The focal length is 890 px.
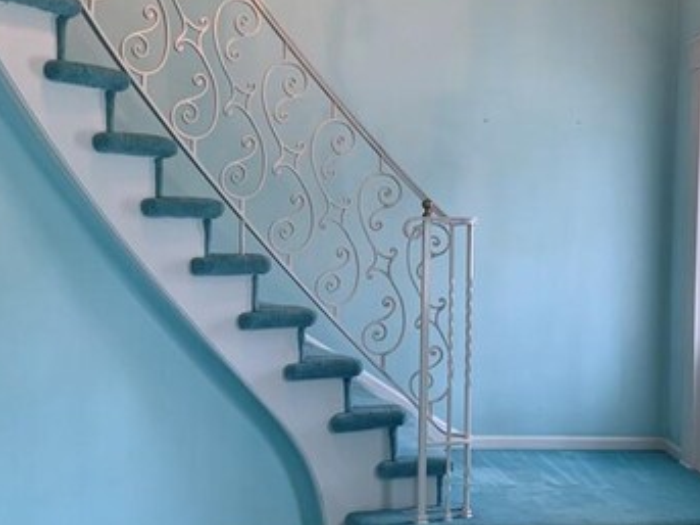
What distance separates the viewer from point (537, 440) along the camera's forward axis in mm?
4713

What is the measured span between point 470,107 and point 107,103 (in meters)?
2.16

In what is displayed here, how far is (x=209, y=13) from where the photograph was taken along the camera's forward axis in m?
4.47

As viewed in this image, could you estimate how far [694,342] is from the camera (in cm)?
434

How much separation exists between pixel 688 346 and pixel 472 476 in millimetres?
1309

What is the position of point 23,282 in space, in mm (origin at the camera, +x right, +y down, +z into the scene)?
(-1070, 70, 3089)

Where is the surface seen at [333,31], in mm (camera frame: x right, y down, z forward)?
(-74, -1170, 4601)

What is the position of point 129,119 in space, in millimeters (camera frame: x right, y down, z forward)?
(-980, -640, 4171)

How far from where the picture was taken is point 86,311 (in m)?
3.28

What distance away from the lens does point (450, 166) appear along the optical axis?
4670mm

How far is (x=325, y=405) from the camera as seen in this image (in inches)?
141

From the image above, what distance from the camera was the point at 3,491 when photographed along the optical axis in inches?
120

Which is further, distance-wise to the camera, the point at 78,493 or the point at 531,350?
the point at 531,350

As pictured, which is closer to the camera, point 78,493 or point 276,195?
point 78,493

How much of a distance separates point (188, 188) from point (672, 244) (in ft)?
8.33

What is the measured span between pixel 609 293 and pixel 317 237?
1.60 metres

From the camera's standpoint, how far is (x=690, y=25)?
449cm

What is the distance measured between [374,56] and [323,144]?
53 centimetres

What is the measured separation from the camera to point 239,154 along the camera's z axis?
447 centimetres

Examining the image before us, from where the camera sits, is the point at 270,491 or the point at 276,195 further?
the point at 276,195

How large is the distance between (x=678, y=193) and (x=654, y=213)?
17 cm
